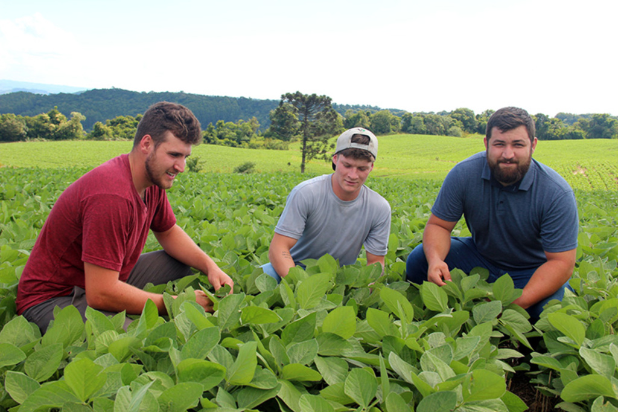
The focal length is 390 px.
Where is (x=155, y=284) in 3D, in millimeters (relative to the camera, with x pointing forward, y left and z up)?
(2686, 1049, -538)

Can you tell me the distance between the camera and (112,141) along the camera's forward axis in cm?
5262

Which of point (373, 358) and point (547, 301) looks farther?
point (547, 301)

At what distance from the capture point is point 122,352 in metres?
1.20

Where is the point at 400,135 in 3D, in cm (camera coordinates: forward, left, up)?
(7231, -1682, 1293)

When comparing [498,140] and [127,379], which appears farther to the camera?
[498,140]

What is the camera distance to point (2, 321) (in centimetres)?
192

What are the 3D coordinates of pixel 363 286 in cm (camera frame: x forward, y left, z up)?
(211, -29, -43)

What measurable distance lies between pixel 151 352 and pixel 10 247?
207cm

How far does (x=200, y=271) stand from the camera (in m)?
2.57

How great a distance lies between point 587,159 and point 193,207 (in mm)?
49704

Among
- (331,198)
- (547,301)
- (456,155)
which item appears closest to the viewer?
(547,301)

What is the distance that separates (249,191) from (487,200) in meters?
6.01

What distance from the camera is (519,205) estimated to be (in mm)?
2707

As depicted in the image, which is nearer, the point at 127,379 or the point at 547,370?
the point at 127,379

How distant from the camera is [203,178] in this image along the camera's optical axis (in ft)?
38.7

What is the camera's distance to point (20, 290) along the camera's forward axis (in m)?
2.05

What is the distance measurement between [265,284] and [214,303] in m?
0.24

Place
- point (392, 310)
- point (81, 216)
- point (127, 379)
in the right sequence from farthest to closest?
point (81, 216)
point (392, 310)
point (127, 379)

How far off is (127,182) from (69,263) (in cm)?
58

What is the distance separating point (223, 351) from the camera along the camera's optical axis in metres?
1.13

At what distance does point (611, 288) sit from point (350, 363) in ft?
5.24

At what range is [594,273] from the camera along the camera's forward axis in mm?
2223
